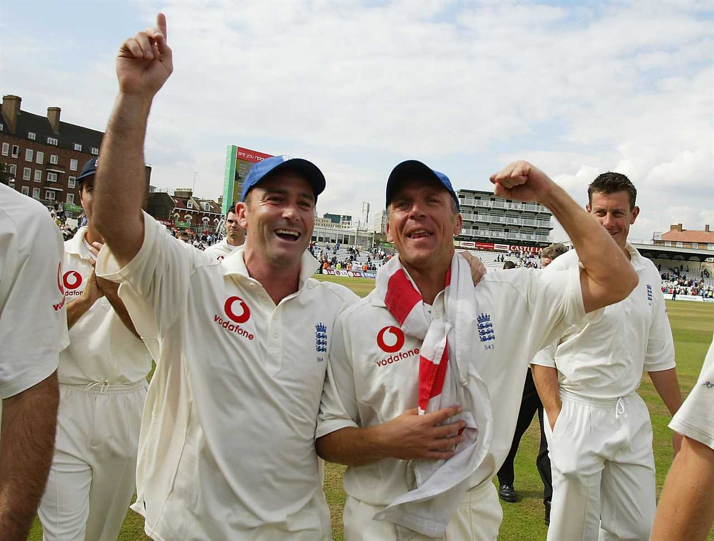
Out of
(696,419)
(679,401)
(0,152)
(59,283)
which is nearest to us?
(696,419)

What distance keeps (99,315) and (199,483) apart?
1859 millimetres

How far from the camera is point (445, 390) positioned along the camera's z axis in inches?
94.7

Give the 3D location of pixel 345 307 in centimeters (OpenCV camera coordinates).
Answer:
(-6, 19, 291)

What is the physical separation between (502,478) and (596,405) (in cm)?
182

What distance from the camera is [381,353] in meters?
2.53

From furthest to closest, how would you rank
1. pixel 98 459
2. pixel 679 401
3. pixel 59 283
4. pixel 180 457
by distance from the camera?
1. pixel 679 401
2. pixel 98 459
3. pixel 180 457
4. pixel 59 283

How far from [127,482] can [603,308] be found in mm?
3299

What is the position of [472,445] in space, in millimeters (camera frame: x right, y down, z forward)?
(492, 748, 2377)

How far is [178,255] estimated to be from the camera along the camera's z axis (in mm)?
2475

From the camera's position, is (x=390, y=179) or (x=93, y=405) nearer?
(x=390, y=179)

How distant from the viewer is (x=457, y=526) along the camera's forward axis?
2441 mm

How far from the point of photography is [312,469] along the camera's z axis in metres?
2.59

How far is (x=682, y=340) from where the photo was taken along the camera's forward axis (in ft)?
61.6

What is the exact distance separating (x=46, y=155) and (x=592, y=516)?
90.4 metres

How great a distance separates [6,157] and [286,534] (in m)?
87.1

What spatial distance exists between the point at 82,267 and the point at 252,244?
180 centimetres

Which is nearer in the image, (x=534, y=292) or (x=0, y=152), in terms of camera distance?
(x=534, y=292)

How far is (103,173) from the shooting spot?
203 cm

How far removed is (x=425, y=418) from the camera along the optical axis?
2.30m

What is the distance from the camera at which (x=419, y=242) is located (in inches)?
105

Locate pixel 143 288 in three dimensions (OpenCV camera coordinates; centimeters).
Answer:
(-90, 8, 235)

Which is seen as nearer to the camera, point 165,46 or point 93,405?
point 165,46
